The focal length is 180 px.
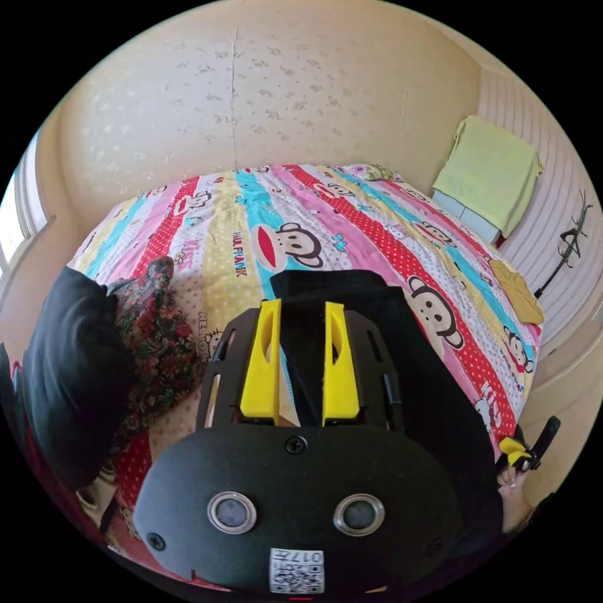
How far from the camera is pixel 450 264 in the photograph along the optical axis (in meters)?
0.50

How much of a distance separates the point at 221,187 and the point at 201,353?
864 mm

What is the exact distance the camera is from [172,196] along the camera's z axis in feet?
2.25

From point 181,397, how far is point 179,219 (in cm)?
62.9

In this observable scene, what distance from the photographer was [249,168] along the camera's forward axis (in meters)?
0.96

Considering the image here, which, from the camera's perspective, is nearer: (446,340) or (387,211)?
(446,340)

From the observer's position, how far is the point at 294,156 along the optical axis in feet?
3.36

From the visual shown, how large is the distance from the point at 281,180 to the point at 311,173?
10.61 inches

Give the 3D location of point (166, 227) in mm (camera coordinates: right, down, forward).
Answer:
(-509, -298, 497)

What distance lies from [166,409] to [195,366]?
89mm

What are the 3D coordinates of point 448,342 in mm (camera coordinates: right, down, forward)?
(327, 79, 315)

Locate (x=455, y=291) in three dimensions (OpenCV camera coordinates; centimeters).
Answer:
(45.6, -5.0, 41.2)

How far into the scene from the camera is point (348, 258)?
44.5 centimetres

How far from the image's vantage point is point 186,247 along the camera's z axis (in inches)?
15.36

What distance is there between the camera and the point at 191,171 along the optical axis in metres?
0.84

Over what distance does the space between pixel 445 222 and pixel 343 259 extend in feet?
2.84

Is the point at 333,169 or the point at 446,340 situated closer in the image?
the point at 446,340

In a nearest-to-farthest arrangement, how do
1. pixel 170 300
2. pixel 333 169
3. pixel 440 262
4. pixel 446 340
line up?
pixel 170 300 → pixel 446 340 → pixel 440 262 → pixel 333 169

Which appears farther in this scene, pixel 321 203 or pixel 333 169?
pixel 333 169

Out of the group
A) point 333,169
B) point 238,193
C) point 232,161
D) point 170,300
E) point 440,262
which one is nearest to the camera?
point 170,300

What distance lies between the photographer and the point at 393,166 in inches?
49.06

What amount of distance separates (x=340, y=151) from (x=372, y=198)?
72.1 cm

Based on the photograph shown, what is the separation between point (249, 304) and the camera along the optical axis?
0.32 meters
